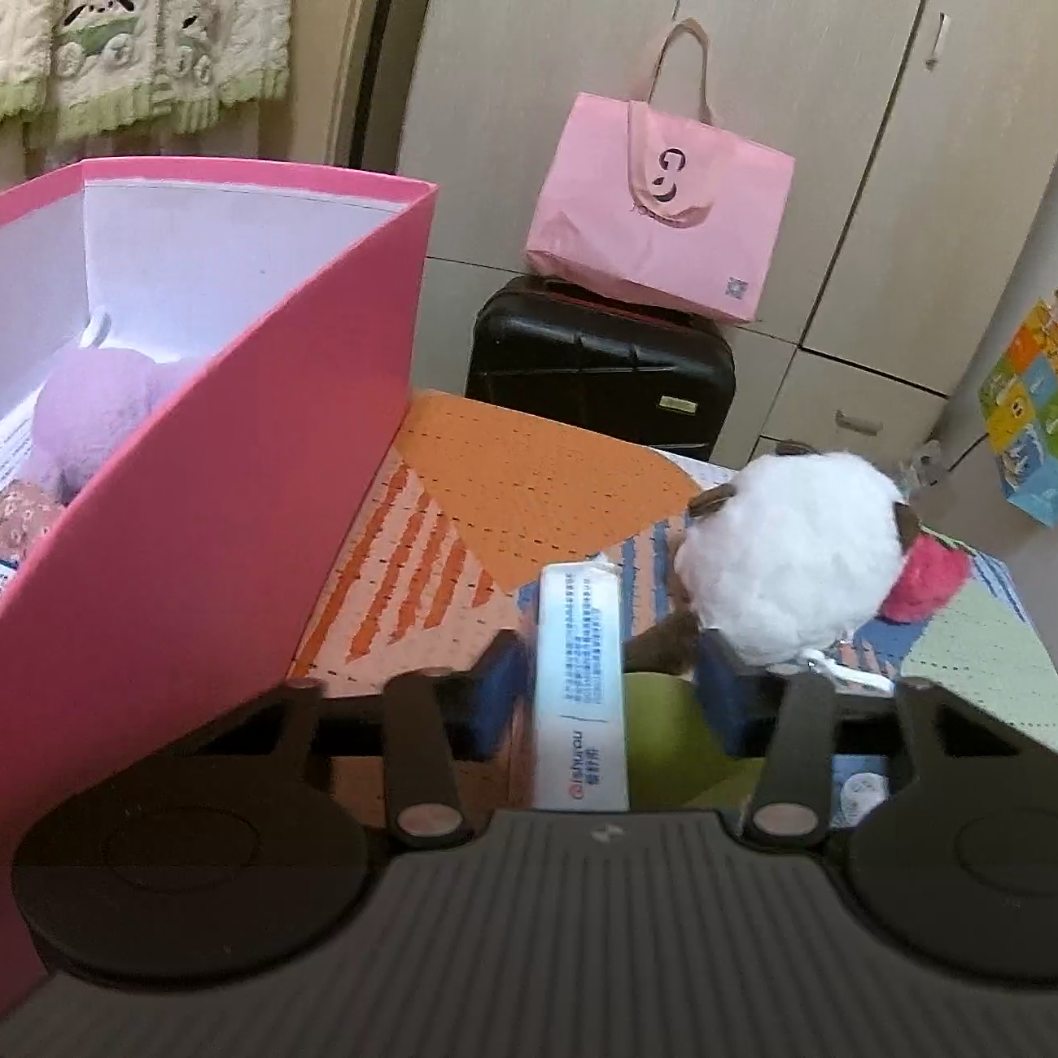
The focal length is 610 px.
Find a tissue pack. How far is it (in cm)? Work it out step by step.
Position in the image: (585, 692)
Endpoints: (535, 684), (622, 684)
Apparent size = 622 - 535 = 87 px
Physical size ≈ 1.9 cm
Distance from the camera = focal length * physical size / apparent size = 610 * 1.9 / 87 = 13.3 cm
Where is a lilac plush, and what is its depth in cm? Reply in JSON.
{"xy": [85, 416], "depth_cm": 16.4}
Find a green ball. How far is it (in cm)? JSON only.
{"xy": [671, 725], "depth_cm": 15.0}
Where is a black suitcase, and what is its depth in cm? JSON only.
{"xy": [597, 367], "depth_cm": 75.7}
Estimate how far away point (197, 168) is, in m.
0.195
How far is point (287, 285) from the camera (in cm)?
23.1
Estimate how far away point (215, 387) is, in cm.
8.8
